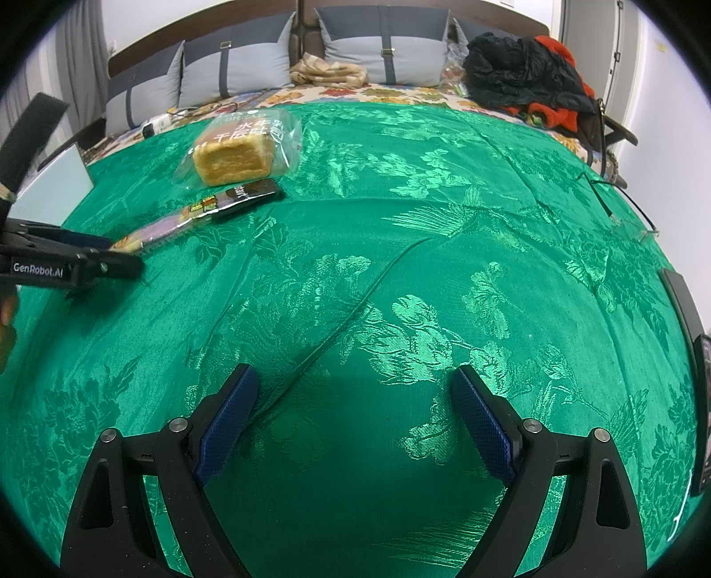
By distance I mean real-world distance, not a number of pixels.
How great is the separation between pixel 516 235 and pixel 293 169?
0.184 metres

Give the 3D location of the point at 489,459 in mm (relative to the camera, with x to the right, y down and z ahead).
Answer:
(43, 51, 67)

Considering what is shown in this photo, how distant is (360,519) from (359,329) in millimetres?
86

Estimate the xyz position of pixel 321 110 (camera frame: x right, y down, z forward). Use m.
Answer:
(-0.050, -0.287, 0.359)

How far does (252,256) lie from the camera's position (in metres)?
0.161

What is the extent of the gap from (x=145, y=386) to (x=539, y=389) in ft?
0.655

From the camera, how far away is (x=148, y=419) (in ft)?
0.321

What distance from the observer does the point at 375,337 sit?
12.8 cm

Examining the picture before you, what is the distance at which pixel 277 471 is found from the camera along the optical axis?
9.1 centimetres

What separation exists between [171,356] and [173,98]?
4.698 ft

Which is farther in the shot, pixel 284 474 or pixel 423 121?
pixel 423 121

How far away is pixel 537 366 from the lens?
4.51 inches

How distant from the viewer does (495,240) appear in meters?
0.169

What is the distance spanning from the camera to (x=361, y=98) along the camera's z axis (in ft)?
2.257

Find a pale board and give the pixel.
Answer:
[58,187]

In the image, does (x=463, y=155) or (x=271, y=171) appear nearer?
(x=271, y=171)

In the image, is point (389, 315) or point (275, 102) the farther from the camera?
point (275, 102)

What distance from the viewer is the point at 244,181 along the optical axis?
22.4 centimetres
